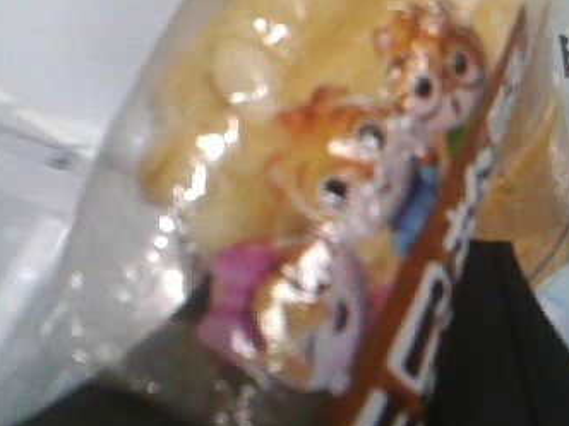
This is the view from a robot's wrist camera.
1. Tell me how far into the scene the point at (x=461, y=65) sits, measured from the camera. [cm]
9 centimetres
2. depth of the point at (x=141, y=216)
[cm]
9 centimetres
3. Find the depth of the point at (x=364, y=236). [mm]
84 millimetres
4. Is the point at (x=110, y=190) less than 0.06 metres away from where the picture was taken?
Nope
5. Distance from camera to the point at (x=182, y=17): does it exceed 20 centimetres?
Nope
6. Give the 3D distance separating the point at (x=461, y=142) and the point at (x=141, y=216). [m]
0.04 metres
